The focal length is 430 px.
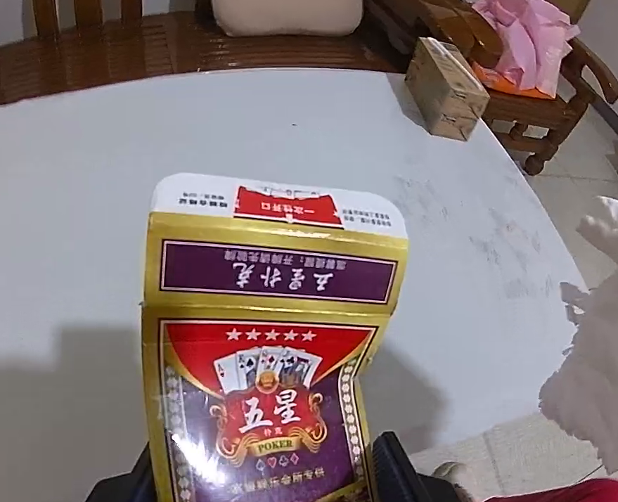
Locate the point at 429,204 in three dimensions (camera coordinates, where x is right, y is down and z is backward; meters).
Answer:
(0.125, -0.052, -0.440)

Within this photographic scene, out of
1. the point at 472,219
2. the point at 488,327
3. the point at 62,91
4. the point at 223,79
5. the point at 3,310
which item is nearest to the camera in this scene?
the point at 3,310

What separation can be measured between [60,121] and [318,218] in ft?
1.52

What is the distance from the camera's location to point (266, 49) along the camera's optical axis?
1027 mm

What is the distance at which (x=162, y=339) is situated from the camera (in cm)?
9.0

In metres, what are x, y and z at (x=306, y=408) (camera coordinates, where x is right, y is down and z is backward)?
(0.000, 0.039, -0.103)

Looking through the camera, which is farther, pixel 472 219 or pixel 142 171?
pixel 472 219

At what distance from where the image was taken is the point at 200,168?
0.41m

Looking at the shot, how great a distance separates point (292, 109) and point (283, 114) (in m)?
0.01

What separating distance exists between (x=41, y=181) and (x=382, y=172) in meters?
0.35

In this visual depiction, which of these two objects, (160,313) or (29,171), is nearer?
(160,313)

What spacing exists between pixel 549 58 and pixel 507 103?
0.23m

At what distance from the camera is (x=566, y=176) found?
5.130 ft

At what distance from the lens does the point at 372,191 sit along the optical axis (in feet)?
1.42

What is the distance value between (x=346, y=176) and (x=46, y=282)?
0.986ft

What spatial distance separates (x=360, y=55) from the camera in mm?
1100

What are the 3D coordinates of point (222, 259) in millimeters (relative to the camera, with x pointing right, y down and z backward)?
(-18, 1, -88)

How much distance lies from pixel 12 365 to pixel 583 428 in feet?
1.14

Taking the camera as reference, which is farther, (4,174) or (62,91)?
(62,91)

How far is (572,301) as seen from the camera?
12.9 cm

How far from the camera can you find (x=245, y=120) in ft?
1.53

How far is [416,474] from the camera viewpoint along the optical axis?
0.288 ft

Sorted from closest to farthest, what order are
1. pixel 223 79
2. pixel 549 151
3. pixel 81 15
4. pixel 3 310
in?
1. pixel 3 310
2. pixel 223 79
3. pixel 81 15
4. pixel 549 151
